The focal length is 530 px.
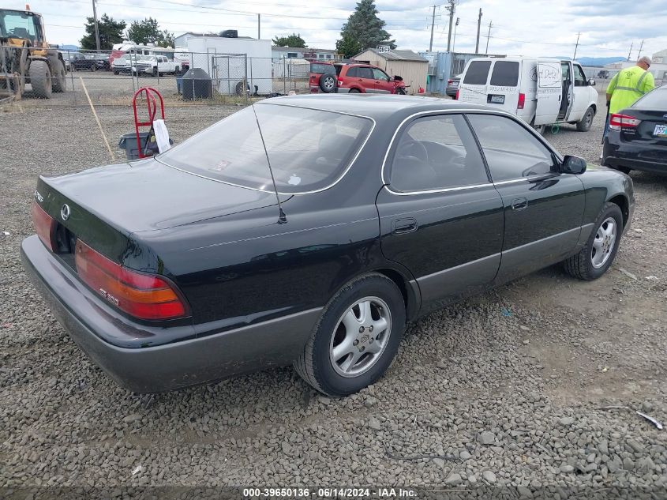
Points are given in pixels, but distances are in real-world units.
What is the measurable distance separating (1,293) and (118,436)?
2.06 m

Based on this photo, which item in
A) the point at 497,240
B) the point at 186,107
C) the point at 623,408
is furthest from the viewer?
the point at 186,107

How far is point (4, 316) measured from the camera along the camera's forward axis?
3.67 meters

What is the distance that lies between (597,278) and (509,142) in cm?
172

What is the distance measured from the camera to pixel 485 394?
10.2 feet

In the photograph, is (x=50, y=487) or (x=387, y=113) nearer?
(x=50, y=487)

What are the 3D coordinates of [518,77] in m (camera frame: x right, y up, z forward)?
(4.30, 3.98, 12.29)

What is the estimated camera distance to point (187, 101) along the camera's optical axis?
2045 cm

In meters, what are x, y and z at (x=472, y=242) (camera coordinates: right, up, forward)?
(0.88, 0.05, 3.36)

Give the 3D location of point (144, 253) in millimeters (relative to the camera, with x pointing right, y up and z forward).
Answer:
(-775, -16, 2180)

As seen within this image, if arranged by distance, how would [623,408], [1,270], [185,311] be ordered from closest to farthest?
[185,311] → [623,408] → [1,270]

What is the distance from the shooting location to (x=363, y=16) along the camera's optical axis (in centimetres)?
6669

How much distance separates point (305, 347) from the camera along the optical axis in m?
2.71

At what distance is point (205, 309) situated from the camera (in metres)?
2.28

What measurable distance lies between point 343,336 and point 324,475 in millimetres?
739

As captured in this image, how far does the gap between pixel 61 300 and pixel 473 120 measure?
2.73m

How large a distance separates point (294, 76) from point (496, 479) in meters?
38.8

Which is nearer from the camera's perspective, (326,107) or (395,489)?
(395,489)

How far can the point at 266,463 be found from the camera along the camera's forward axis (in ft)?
8.25

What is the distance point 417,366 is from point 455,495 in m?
1.05

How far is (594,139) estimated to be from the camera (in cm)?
1365

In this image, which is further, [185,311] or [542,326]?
[542,326]

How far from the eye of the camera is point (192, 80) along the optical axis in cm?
2036
